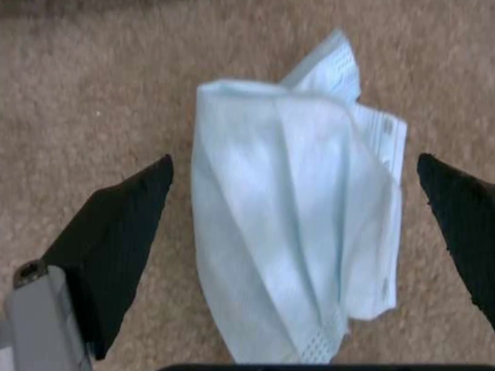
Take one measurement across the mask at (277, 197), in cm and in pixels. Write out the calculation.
True size ≈ 8.7 cm
Opposite edges: (191, 197), (401, 197)
Size in the image = 401 - 191 = 210 px
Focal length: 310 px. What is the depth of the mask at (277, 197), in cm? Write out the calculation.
Distance from the camera = focal length × true size / size in the image = 310 × 8.7 / 210 = 12.8 cm
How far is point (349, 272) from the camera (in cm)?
11.6
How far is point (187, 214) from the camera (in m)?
0.146
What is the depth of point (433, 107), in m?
0.171
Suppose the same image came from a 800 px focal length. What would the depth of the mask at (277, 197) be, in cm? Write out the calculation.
Distance from the camera = focal length × true size / size in the image = 800 × 8.7 / 210 = 33.1 cm
